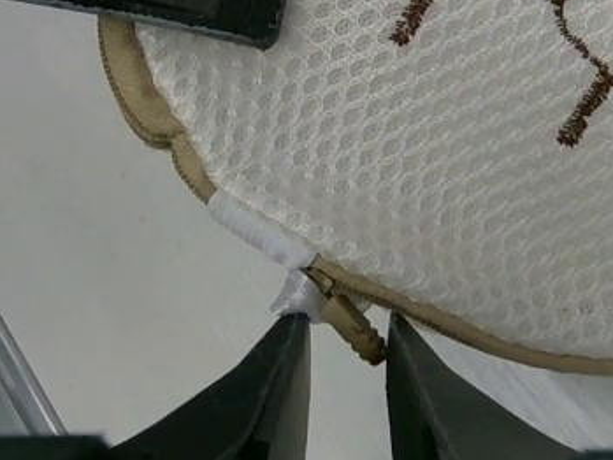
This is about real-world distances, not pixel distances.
The spot at <274, 429> to the spot at <564, 260>, how far? No need to be exact.
Answer: around 70mm
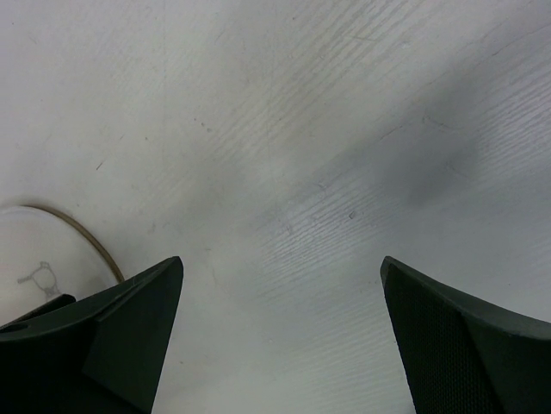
The spot at <489, 318> to the spot at <378, 133>, how far? No need to be exact.
Answer: around 108mm
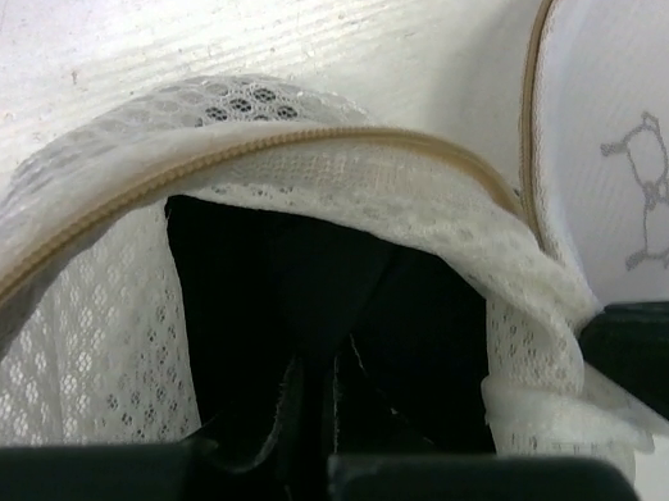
The spot at <162, 221> to the spot at <555, 313>, how far? No need to be exact.
Answer: around 93mm
